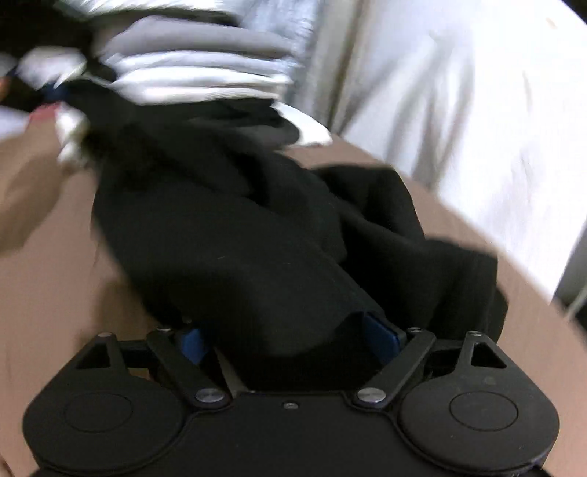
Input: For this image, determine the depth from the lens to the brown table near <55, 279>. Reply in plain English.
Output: Looks like 174 mm.
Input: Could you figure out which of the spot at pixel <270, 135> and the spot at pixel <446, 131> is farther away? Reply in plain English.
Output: Probably the spot at pixel <446, 131>.
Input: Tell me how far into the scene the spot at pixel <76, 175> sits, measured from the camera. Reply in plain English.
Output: Its depth is about 297 mm.
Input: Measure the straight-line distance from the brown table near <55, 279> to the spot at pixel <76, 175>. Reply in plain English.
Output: They're about 209 mm apart.
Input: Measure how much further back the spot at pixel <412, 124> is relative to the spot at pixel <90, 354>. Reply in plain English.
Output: My estimate is 628 mm.
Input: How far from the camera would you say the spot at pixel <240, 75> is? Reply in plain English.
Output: 364 mm, roughly.
